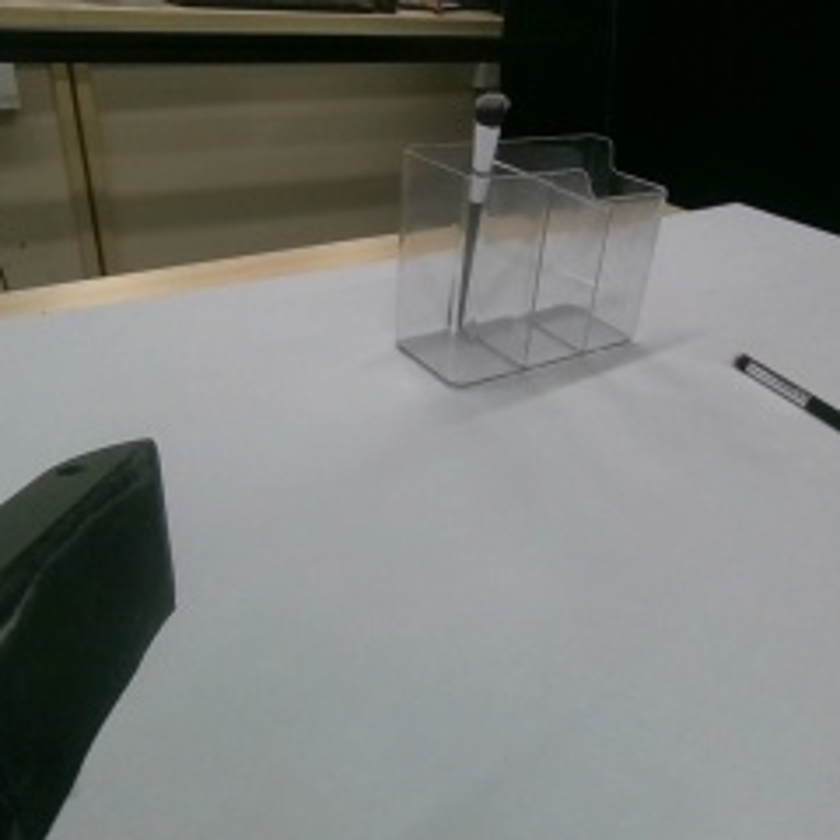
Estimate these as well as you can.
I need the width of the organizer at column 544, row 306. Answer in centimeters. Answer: roughly 13.0 cm
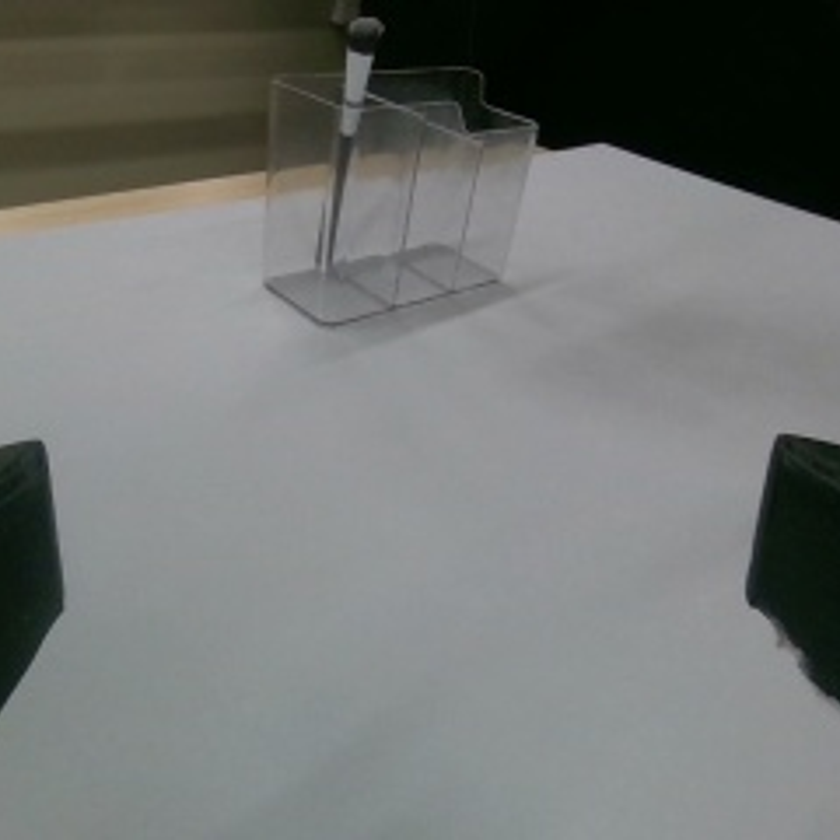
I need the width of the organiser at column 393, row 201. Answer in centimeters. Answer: roughly 13.0 cm
